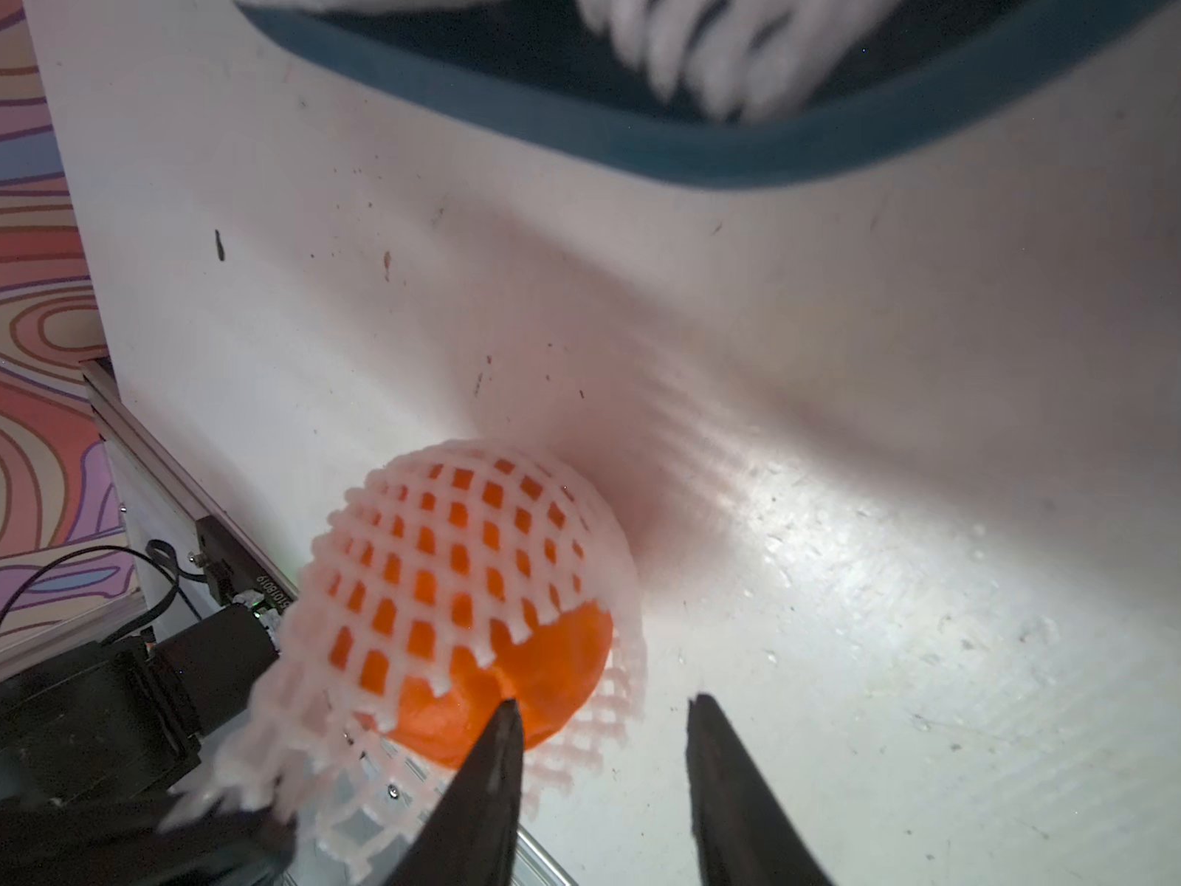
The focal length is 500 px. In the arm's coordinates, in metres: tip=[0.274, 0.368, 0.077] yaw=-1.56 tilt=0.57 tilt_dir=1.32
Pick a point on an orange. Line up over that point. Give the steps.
Orange: at (540, 673)
Spot straight below the gripper: (729, 561)
Gap right in the image ≈ -0.028 m
Gap up in the image ≈ -0.011 m
Image right, in the arm's axes = (cos(yaw), sin(yaw)) = (cos(-1.56), sin(-1.56)) = (0.011, -1.000)
Image up, in the arm's axes = (-sin(yaw), cos(yaw)) = (1.000, 0.011)
Move = gap right * image right + gap up * image up = -0.028 * (0.011, -1.000) + (-0.011) * (1.000, 0.011) = (-0.011, 0.028) m
Goal = tip + move = (0.274, 0.368) + (-0.011, 0.028) = (0.263, 0.396) m
Distance to move = sqrt((-0.011)^2 + 0.028^2) = 0.030 m
Lined up to begin with (within 0.02 m)? 0.030 >= 0.02, so no
